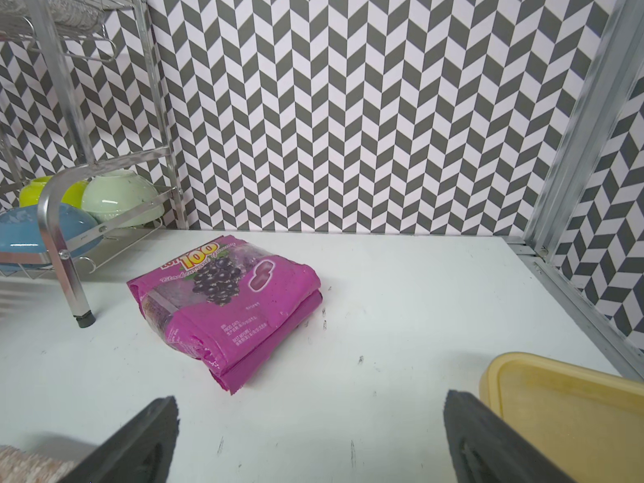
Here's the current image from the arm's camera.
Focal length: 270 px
Determine how far the end effector tips are from the dishcloth located at (5, 464). (in centimeters)

20.6

In which direction and by how much should the end effector translate sideways to align with the purple candy bag located at (227, 302)? (in centimeters) Positive means right.

-5.8

How far is the purple candy bag located at (227, 302) in front of your fingers, counting only the gripper's forward direction? (in centimeters)

14.1

